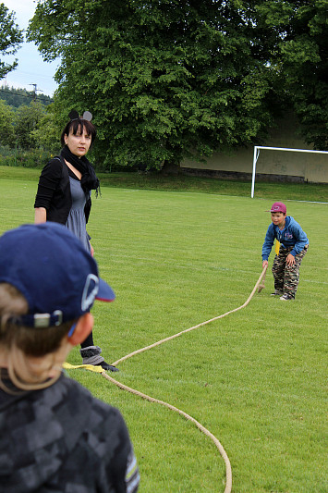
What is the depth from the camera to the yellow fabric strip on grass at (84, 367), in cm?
483.2
